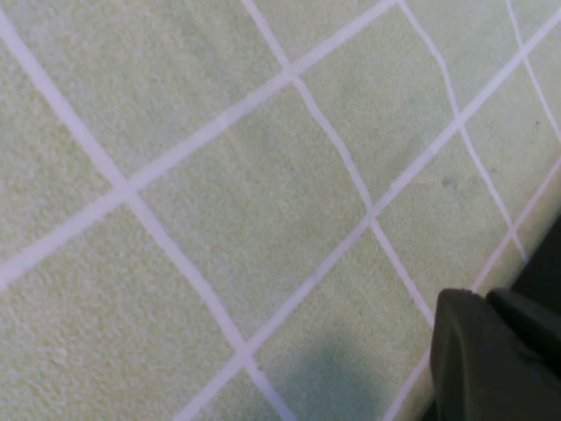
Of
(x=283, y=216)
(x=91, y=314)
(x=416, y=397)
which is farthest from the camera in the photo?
(x=416, y=397)

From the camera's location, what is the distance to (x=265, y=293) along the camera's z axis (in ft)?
0.355

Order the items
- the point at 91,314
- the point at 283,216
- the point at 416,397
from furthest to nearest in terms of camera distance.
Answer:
1. the point at 416,397
2. the point at 283,216
3. the point at 91,314

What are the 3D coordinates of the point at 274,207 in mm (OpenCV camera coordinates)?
(-1, -2, 111)

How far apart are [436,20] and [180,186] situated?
0.095 meters

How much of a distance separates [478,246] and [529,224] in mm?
28

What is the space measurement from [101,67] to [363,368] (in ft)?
0.281

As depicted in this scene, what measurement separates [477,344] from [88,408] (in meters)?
0.061

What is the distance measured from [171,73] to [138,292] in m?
0.042

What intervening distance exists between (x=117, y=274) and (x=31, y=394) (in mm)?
22

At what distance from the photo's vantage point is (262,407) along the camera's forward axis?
107 millimetres

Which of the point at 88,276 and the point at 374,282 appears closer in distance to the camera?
the point at 88,276

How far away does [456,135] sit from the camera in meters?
0.153

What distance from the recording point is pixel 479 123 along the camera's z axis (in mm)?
160

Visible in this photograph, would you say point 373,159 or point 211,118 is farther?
point 373,159

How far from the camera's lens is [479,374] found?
0.232 ft

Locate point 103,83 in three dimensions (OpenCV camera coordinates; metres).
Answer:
(-0.031, -0.024, 0.094)

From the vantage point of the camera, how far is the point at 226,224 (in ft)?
0.342

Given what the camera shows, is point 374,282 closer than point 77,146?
No

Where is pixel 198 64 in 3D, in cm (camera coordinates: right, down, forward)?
(-1.6, -3.0, 10.5)

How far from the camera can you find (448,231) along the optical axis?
5.79 inches

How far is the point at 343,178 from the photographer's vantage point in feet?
0.407

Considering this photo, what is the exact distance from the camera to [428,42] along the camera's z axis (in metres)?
0.148
